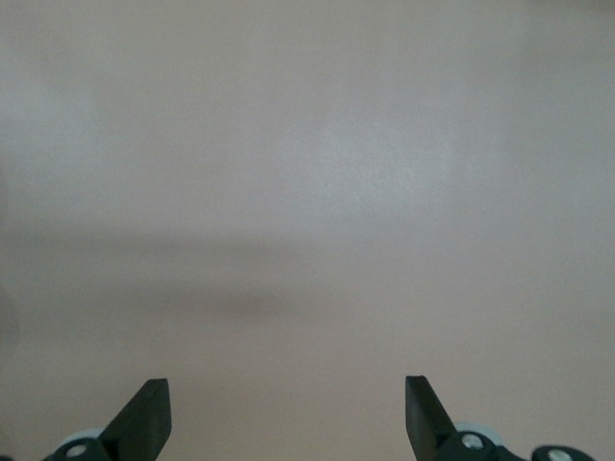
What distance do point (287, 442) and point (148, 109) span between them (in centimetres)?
55.5

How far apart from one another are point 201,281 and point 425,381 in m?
0.51

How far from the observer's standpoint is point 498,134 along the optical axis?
0.58m

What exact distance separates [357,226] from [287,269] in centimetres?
12.4

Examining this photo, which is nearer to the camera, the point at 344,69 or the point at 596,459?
the point at 344,69

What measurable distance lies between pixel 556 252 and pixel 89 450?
0.66m

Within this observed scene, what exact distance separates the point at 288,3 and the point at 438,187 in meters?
0.34

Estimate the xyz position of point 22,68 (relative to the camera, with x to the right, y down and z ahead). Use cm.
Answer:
(-40.8, -23.2, 58.0)

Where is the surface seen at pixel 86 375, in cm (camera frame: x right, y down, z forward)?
(-34.4, 22.7, 62.3)

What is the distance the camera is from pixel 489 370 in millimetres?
619

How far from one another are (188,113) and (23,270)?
34.7cm

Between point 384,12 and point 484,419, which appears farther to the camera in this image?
point 484,419

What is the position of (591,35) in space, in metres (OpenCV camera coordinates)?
(0.410, -0.282, 0.568)

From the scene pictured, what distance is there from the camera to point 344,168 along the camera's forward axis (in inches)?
23.27

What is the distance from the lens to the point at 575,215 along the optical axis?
0.59 metres

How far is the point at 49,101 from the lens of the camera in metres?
0.58

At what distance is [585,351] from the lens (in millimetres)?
614

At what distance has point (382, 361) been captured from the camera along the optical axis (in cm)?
61.9

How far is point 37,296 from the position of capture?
61.2cm

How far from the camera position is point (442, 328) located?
0.61 m

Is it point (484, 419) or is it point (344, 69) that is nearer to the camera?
point (344, 69)
